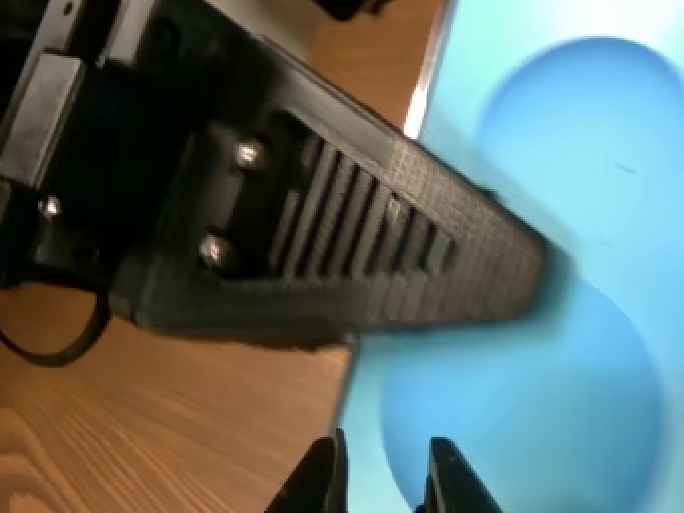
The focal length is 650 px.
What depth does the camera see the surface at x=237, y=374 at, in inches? Roughly 21 in.
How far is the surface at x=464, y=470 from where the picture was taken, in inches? Roughly 3 in.
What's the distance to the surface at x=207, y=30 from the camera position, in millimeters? Roughly 133 mm.
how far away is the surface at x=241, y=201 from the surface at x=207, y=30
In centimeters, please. Roughly 4 cm.
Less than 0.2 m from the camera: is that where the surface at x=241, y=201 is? Yes.
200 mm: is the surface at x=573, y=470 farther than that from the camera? No.
